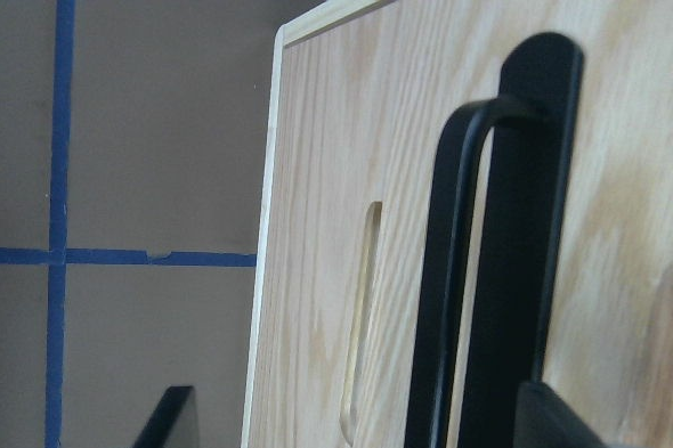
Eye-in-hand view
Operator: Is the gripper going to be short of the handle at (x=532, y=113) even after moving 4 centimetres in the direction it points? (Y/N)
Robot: N
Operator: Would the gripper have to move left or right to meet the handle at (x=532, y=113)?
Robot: right
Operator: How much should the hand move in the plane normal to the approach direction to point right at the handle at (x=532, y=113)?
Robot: 5.2 centimetres right, 8.4 centimetres up
